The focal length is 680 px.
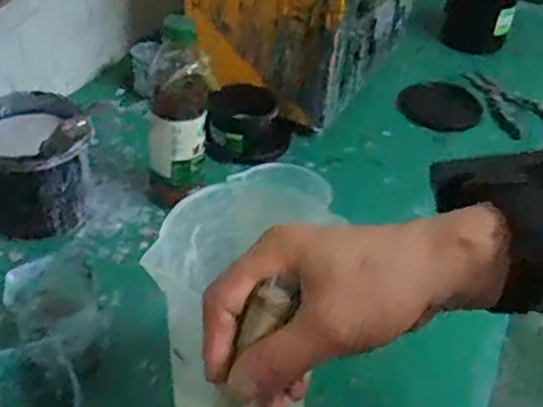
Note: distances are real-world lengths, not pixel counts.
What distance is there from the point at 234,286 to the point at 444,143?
0.774 m

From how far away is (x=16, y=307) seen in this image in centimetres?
58.2

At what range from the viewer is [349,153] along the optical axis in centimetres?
96.6

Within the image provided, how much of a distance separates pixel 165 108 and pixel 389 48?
0.552m

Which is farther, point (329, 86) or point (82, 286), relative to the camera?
point (329, 86)

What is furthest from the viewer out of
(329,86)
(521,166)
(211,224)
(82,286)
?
(329,86)

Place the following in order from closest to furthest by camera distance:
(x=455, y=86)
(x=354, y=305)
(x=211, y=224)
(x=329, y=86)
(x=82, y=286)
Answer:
(x=354, y=305) < (x=211, y=224) < (x=82, y=286) < (x=329, y=86) < (x=455, y=86)

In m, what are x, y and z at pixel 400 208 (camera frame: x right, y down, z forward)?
(0.174, 0.007, 0.910)

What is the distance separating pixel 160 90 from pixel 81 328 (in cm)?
26.3

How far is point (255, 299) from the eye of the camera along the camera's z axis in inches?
13.41

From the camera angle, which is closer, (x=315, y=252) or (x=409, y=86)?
(x=315, y=252)

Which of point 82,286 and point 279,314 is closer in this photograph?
point 279,314

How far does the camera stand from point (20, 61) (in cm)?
89.8

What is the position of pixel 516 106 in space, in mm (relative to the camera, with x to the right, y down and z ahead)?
(383, -152, 1051)

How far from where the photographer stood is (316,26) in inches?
34.98

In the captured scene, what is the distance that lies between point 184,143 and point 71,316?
0.787 ft

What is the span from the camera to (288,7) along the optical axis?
885 millimetres

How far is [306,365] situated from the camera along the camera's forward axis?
1.095 ft

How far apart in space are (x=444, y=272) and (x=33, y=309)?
0.389 meters

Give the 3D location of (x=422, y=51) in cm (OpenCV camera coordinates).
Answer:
(26.2, -26.5, 117.3)

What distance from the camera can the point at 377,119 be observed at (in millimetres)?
1033

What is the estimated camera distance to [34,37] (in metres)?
0.898

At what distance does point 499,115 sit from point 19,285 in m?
0.746
